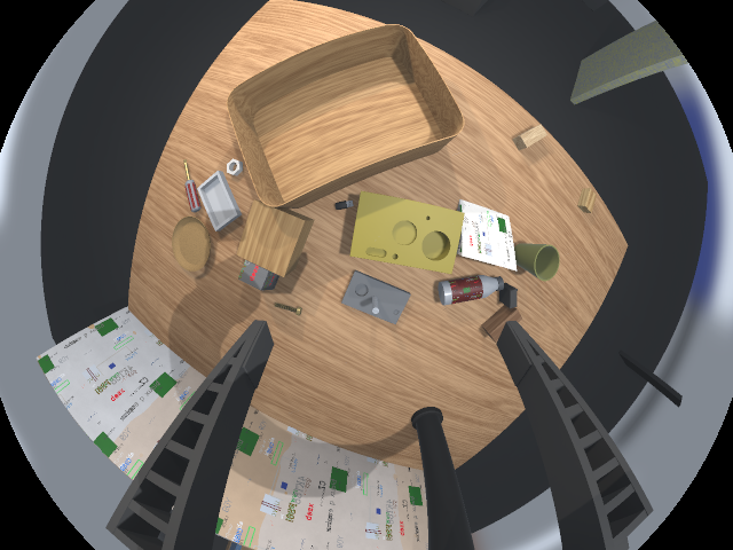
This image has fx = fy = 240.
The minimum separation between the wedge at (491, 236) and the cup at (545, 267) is 1.0 inches.
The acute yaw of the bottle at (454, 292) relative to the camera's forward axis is 79 deg.
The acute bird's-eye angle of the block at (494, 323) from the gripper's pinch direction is 42 deg.
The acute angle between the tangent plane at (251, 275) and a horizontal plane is 18 deg.
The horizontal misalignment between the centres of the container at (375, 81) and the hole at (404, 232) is 9.8 inches.
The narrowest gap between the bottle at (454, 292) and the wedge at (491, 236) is 1.0 inches.
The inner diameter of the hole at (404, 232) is 1.7 inches.
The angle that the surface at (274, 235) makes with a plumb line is 90 deg.
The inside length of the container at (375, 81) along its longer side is 13.8 inches.
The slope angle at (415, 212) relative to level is 0 deg.
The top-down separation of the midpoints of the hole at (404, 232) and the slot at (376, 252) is 2.3 inches.
